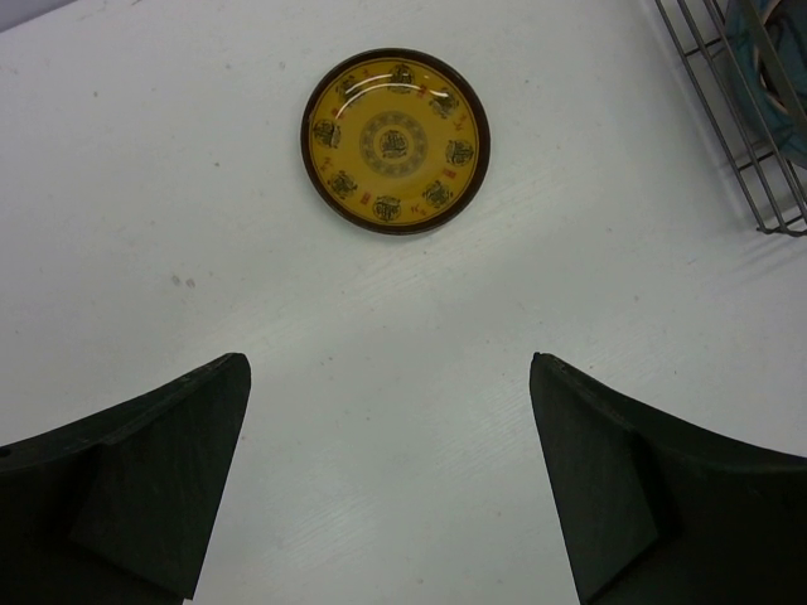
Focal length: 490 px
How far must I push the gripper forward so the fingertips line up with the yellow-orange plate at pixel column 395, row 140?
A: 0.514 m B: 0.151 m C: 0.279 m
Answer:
C
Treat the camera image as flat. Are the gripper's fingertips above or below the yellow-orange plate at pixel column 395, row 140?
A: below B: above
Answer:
A
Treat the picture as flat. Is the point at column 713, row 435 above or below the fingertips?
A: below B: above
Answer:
A
